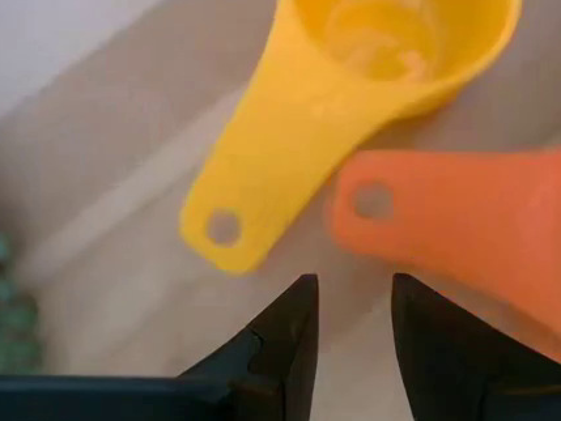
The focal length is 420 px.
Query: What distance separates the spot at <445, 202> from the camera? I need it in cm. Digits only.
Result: 10.4
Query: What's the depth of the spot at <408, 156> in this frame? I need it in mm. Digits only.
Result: 110
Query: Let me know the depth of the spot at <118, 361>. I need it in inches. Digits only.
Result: 5.8
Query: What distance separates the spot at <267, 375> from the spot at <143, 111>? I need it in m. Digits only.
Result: 0.131
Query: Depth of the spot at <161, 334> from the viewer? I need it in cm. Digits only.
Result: 14.9
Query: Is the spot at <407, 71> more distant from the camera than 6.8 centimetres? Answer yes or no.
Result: yes
